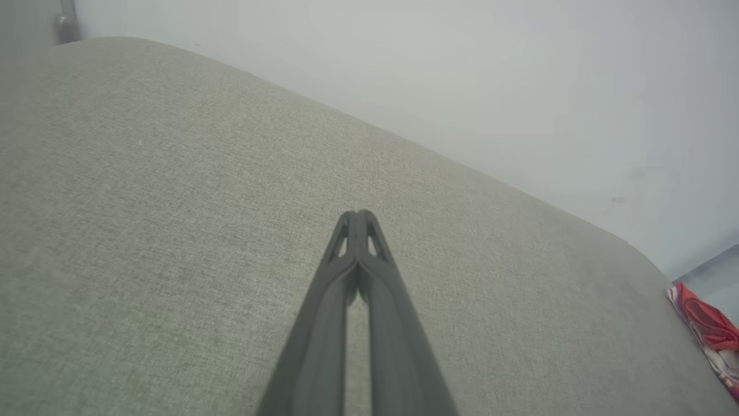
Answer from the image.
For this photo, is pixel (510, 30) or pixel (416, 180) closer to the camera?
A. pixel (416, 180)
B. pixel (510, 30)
A
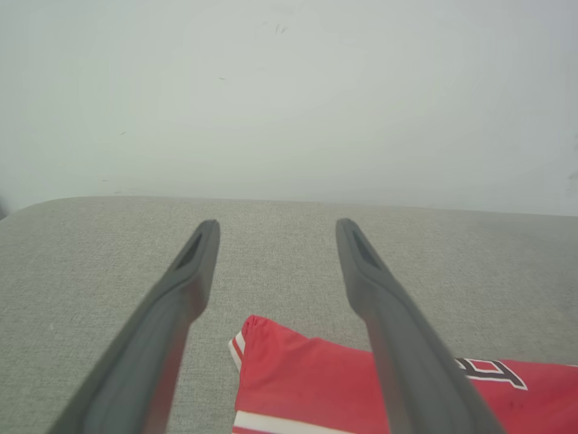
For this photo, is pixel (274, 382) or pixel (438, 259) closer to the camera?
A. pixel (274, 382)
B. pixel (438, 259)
A
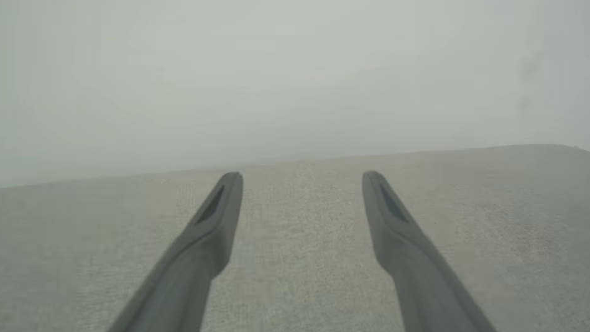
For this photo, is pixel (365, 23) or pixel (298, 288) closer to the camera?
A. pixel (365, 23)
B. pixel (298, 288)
B
